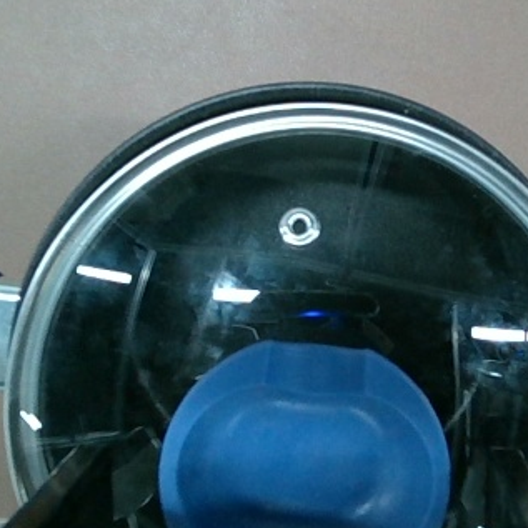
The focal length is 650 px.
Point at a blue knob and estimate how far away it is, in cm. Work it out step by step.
Pixel: (303, 462)
Edge pixels: (158, 469), (450, 479)
Apparent size = sqrt((450 - 158)**2 + (479 - 469)**2) = 292 px
Physical size ~ 6.1 cm
Distance from the camera = focal length * physical size / apparent size = 650 * 6.1 / 292 = 13.6 cm
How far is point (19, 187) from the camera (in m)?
0.258
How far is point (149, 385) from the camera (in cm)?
17.0
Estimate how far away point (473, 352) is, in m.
0.170
